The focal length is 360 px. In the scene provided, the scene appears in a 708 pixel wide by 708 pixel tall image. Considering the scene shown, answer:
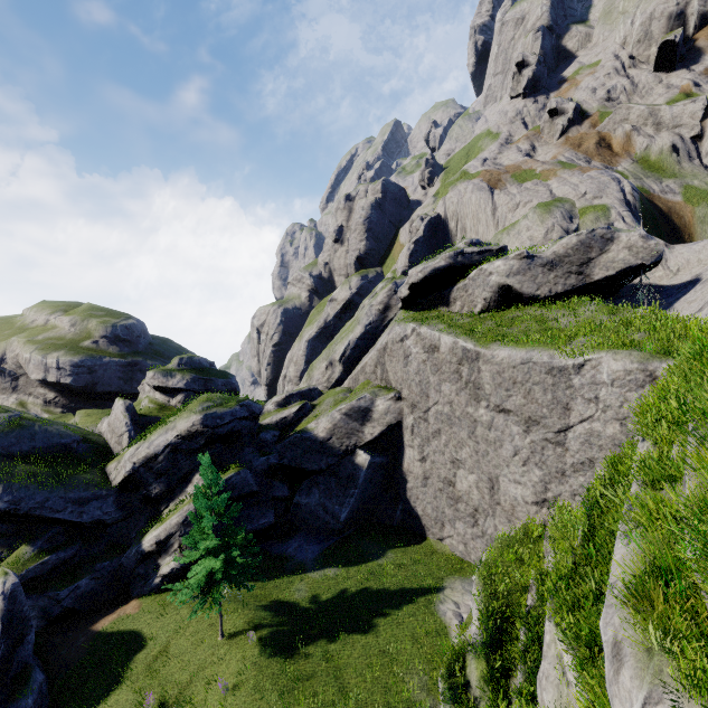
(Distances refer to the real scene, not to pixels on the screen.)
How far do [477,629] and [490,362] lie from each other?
44.4 ft

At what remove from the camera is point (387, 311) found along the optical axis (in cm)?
4532

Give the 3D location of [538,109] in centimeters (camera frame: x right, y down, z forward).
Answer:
(3514, -4664, 6813)

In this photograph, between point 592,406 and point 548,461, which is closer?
point 592,406

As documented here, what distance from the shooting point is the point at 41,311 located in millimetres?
58460

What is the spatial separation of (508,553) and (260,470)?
18475mm

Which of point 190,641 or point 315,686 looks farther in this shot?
point 190,641

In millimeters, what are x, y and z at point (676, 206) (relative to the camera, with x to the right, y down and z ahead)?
(38223, -17541, 42484)

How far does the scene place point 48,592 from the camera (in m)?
24.4

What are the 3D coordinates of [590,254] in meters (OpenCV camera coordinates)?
(17.99, -7.60, 27.27)

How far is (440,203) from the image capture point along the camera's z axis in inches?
2200

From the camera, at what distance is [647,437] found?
933cm

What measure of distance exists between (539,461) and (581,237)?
1787 cm

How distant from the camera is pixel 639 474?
8.67 metres

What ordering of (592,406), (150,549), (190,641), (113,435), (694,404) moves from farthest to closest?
(113,435) → (150,549) → (190,641) → (592,406) → (694,404)

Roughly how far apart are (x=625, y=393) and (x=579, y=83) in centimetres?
7753

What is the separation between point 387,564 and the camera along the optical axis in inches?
1053

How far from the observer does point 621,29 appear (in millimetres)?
65336

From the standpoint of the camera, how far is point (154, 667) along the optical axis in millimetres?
20258

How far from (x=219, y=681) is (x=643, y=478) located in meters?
22.1

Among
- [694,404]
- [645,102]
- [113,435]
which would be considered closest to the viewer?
[694,404]

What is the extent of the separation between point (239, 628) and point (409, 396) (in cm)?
1916

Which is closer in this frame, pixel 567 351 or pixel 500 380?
pixel 567 351
